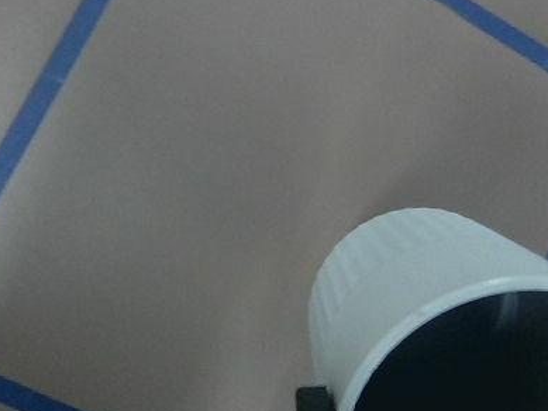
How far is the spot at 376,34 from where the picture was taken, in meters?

0.293 meters.

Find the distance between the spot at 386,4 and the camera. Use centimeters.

29.3 centimeters.

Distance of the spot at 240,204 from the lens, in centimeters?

28.5 centimeters.

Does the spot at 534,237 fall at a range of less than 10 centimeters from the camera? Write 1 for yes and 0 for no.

0

